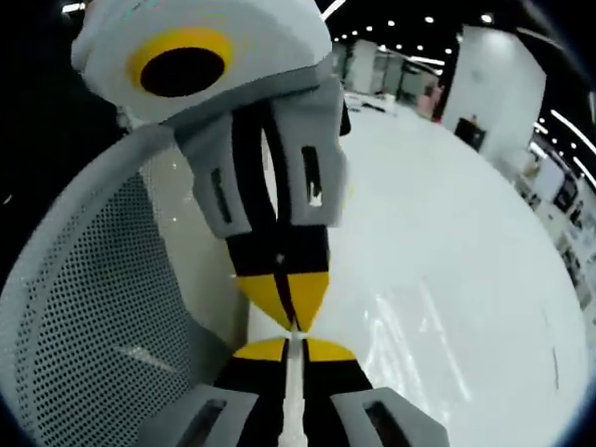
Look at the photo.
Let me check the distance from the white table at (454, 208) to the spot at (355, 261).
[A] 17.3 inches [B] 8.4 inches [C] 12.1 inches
[C]

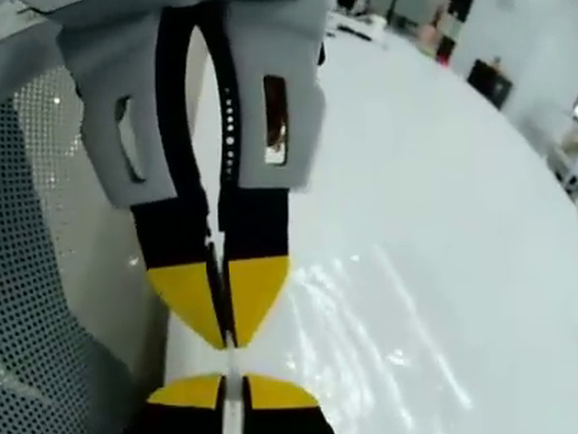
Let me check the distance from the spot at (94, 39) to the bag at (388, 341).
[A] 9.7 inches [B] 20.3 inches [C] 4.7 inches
[A]

